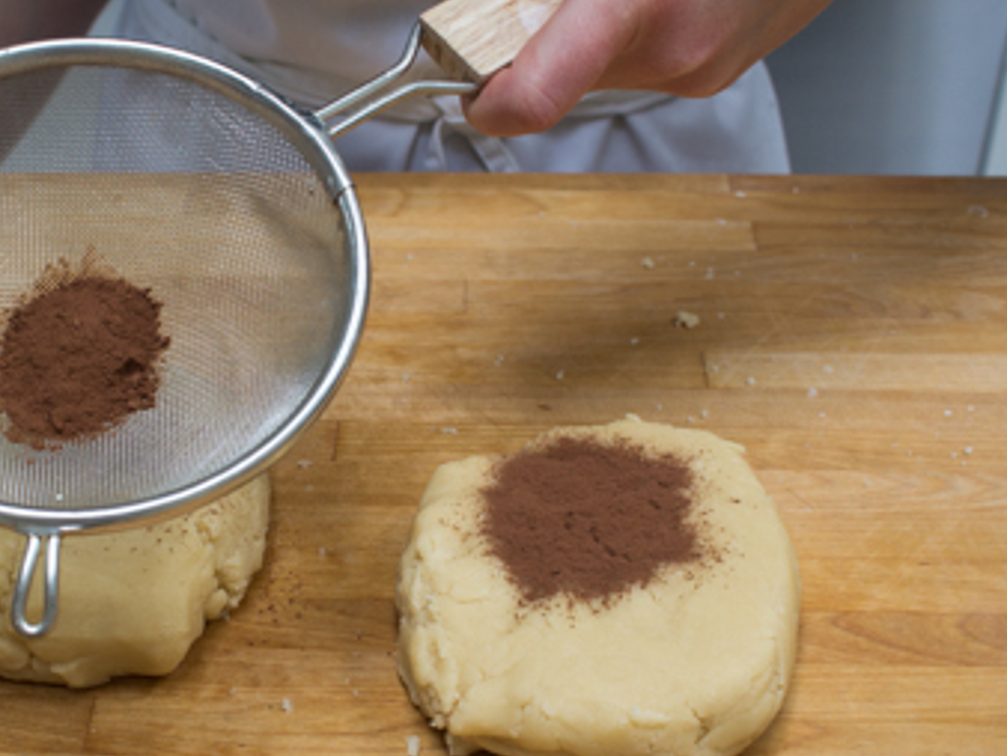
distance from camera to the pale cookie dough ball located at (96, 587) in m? 0.617
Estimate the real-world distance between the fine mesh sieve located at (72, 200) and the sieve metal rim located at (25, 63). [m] 0.064
